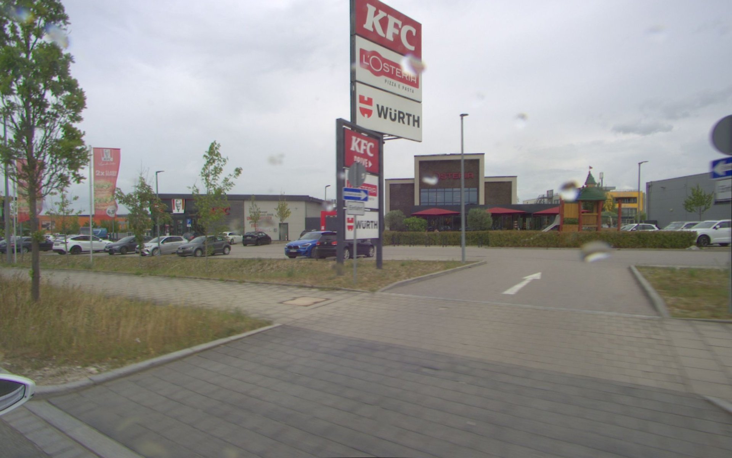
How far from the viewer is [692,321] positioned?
5.37 m

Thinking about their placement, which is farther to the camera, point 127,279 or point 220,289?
point 127,279

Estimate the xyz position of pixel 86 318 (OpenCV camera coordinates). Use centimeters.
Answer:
(-461, 130, 617)

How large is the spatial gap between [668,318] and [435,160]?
39.6 metres

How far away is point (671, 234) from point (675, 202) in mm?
29559

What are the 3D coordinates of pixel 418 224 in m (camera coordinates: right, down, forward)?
(4.55, -0.97, 32.77)

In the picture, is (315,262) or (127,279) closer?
(127,279)

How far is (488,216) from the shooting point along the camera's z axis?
1179 inches

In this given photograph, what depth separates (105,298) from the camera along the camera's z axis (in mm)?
7819

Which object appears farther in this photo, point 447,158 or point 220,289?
point 447,158

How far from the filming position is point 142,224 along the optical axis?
798 inches

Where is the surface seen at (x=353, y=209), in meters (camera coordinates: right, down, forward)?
(-0.31, -0.62, 9.11)

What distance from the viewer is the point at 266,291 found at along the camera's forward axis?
8.96m

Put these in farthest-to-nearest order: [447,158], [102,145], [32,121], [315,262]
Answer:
1. [447,158]
2. [102,145]
3. [315,262]
4. [32,121]

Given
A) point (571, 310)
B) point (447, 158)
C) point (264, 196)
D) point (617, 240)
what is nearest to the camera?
point (571, 310)

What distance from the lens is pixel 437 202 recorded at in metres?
44.2

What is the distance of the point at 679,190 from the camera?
4481 centimetres

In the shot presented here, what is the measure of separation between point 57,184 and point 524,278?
11.3 meters

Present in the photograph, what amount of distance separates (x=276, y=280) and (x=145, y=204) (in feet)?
45.1

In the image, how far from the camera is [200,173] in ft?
58.6

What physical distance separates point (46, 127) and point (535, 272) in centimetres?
1317

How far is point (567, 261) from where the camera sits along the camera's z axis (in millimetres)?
16617

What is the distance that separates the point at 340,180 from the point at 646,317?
25.4ft
